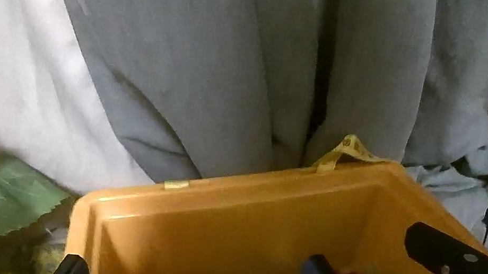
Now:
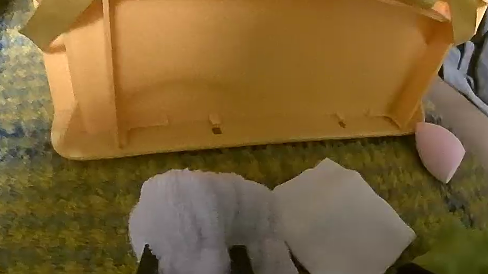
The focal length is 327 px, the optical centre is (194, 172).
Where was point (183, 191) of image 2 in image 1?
out of view
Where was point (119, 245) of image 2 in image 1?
out of view
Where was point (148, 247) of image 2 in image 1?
out of view
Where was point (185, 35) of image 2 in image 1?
out of view
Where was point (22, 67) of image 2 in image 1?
out of view
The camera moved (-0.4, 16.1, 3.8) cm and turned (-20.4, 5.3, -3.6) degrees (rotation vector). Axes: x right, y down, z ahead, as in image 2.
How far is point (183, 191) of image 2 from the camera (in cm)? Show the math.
Same point in image 1: out of view, so can't triangulate
Depth by eye ≈ 11.6 cm
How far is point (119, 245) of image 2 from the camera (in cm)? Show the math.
Same point in image 1: out of view, so can't triangulate
Depth by eye ≈ 15.6 cm
